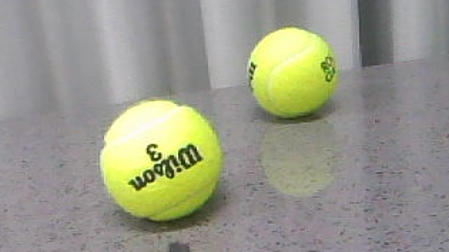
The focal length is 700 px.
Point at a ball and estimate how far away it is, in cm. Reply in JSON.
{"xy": [160, 158], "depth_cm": 36.6}
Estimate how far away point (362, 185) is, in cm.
40.4
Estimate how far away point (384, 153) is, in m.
0.45
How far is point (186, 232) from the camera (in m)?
0.38
